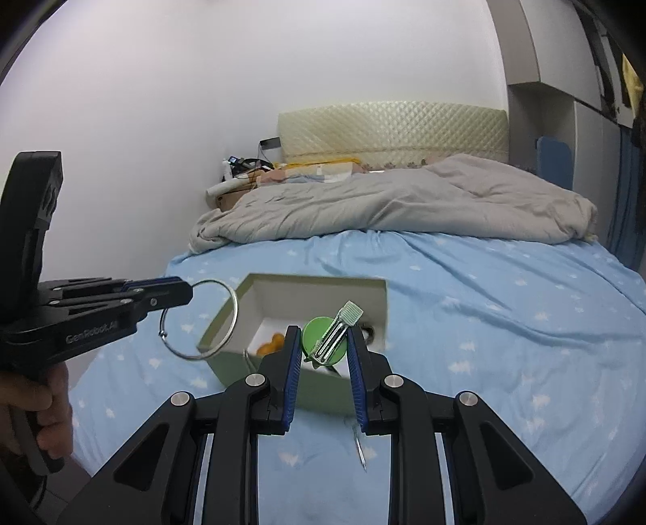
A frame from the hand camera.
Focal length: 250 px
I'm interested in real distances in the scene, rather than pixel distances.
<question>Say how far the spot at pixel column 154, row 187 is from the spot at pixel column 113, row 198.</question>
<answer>295 mm.</answer>
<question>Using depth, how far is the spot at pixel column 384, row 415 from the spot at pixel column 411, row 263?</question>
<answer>558 mm.</answer>
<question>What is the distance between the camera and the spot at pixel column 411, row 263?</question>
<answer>583 mm.</answer>
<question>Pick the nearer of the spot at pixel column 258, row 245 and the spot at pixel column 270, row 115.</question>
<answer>The spot at pixel column 258, row 245.</answer>
